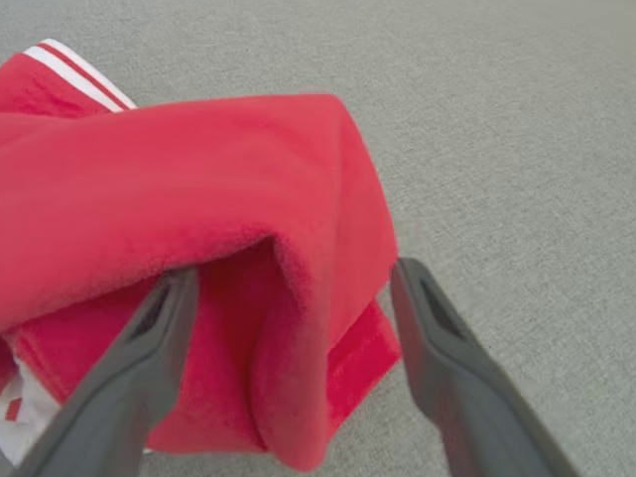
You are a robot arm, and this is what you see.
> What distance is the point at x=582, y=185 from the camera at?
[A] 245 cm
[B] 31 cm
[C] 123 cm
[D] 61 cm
B
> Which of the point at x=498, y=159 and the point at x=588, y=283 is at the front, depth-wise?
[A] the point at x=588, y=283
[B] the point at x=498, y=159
A
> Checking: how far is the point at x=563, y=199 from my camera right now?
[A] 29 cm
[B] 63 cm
A
